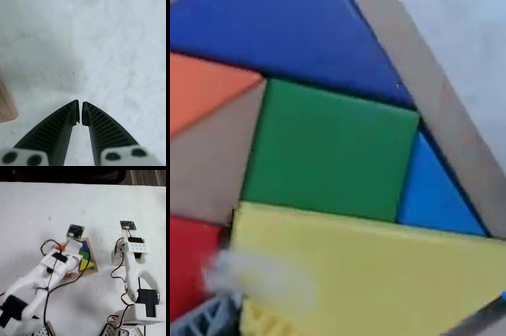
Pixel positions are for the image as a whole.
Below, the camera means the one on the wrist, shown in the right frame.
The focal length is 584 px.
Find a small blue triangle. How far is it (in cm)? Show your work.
Position in the image: (430, 190)
Endpoints: (398, 218), (453, 184)
Apparent size = sqrt((453 - 398)^2 + (218 - 184)^2) = 65 px
Physical size: about 1.5 cm
Distance from the camera = focal length * physical size / apparent size = 584 * 1.5 / 65 = 13.5 cm
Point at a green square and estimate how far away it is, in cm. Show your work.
Position in the image: (332, 151)
Endpoints: (255, 138), (408, 173)
Apparent size = sqrt((408 - 255)^2 + (173 - 138)^2) = 157 px
Physical size: about 3.5 cm
Distance from the camera = focal length * physical size / apparent size = 584 * 3.5 / 157 = 13.0 cm
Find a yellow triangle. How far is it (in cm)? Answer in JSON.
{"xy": [378, 274], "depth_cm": 13.2}
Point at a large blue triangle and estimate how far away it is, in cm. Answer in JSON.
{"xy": [263, 21], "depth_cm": 12.7}
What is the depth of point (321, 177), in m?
0.13
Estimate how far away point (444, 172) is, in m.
0.13
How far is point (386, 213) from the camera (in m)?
0.13
